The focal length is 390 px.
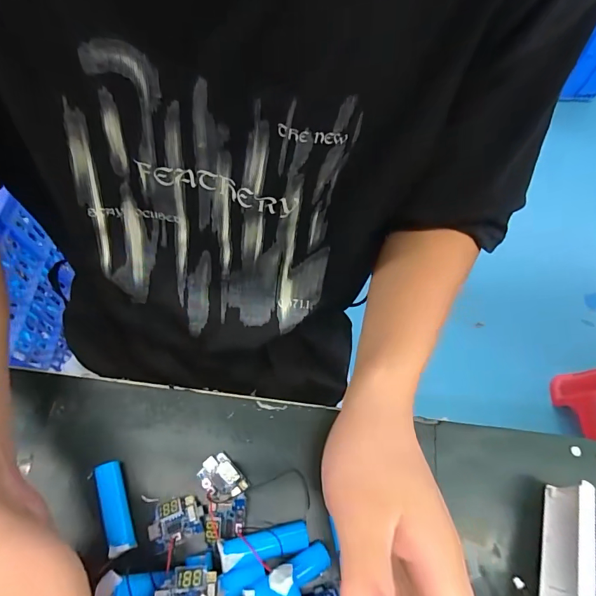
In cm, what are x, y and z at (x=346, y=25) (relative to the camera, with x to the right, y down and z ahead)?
(2.2, -12.5, 17.8)

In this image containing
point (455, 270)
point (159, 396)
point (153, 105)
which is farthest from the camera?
point (455, 270)

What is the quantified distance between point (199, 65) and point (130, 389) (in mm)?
209

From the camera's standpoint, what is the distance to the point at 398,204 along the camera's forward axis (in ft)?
0.91

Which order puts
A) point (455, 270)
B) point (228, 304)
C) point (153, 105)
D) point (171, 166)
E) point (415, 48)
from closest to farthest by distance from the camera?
point (415, 48), point (153, 105), point (171, 166), point (455, 270), point (228, 304)

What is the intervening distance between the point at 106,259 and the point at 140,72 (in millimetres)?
140

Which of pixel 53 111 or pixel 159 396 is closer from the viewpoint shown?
pixel 53 111

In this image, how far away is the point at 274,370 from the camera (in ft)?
1.29

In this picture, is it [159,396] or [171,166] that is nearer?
[171,166]

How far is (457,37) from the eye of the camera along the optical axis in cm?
18.2

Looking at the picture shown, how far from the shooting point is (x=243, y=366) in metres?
0.40

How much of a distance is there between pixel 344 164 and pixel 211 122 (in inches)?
3.20

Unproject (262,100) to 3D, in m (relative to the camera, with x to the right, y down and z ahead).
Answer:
(-0.019, -0.104, 0.203)

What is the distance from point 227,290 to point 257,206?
0.10 metres

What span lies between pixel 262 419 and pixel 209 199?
0.15 m

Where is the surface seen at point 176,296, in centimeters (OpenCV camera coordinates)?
(-9.9, -0.1, 31.5)

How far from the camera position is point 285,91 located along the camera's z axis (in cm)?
19.8

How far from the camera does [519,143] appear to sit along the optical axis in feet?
0.82

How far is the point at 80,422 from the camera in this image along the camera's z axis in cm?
26.1

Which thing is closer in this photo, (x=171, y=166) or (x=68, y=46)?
(x=68, y=46)

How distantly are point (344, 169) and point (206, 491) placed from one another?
0.713ft

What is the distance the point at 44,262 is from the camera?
463mm

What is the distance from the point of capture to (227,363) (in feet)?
1.30
